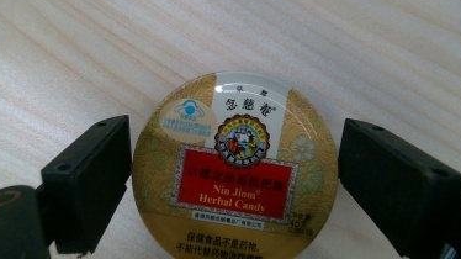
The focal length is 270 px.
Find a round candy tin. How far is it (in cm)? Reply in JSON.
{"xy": [234, 170], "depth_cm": 8.0}
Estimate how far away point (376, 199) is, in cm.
7.5
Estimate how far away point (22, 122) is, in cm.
11.1
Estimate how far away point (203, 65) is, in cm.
11.2
